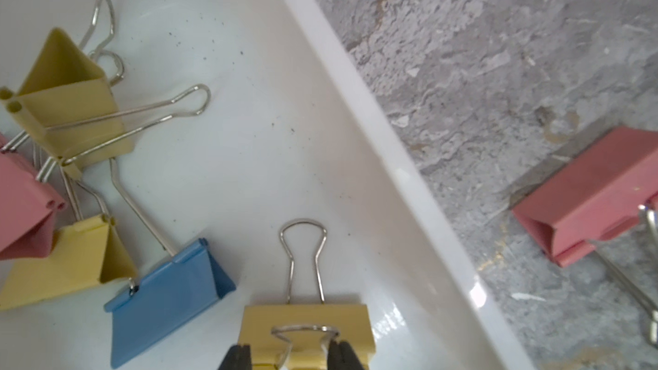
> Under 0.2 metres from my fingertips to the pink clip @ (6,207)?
yes
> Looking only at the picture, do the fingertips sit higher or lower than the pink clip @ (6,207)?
lower
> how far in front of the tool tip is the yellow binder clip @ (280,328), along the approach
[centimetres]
2.1 centimetres
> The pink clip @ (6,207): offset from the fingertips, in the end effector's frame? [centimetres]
left: 10.2 centimetres, up: 2.9 centimetres, forward: 3.4 centimetres
